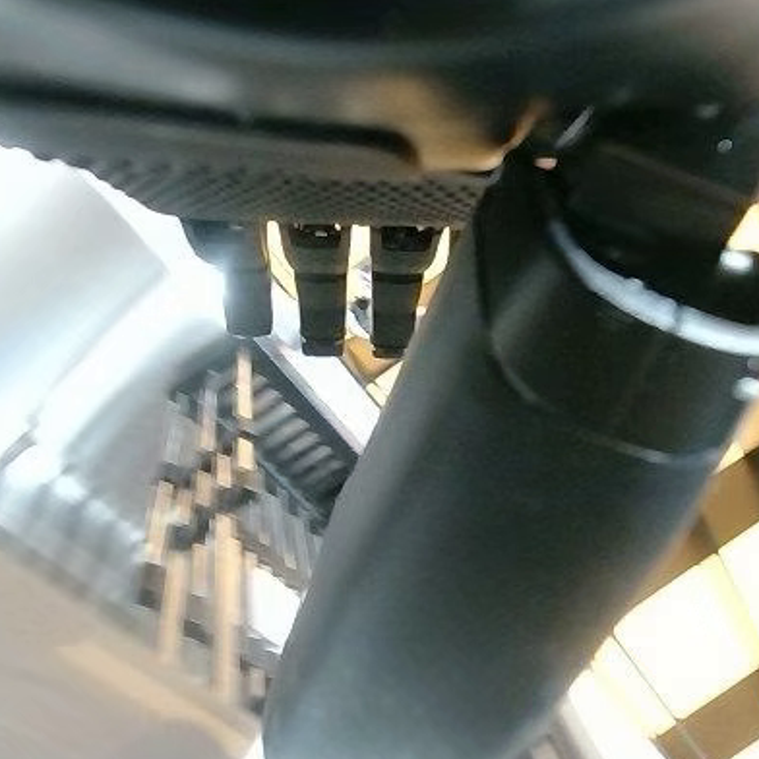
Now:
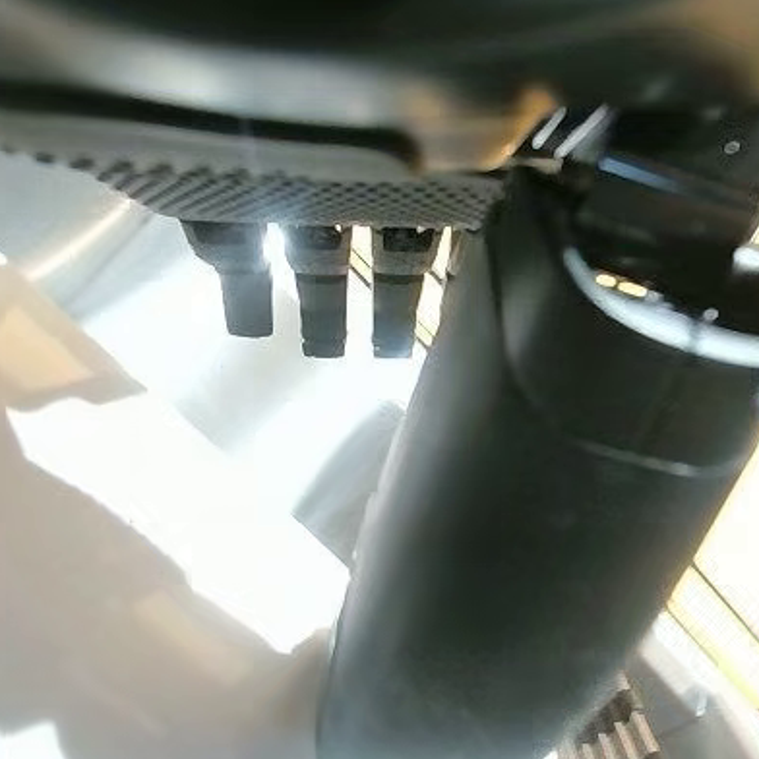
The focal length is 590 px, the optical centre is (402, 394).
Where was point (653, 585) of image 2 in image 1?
on the gripper
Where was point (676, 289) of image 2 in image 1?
on the gripper
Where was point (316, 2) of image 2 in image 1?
on the gripper
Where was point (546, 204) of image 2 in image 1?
on the gripper
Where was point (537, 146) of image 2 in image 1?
on the gripper
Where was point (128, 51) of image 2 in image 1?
on the gripper
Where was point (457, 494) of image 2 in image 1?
on the gripper
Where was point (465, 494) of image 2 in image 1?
on the gripper
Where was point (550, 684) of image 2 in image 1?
on the gripper
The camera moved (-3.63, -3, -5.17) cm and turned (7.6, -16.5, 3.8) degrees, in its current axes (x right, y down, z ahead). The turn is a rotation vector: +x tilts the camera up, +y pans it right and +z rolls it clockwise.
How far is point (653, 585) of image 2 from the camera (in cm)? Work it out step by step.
Same point in image 1: it moves with the camera, so can't triangulate
Estimated depth ≈ 6.2 cm
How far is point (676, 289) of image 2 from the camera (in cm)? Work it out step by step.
Same point in image 1: it moves with the camera, so can't triangulate
Estimated depth ≈ 5.5 cm
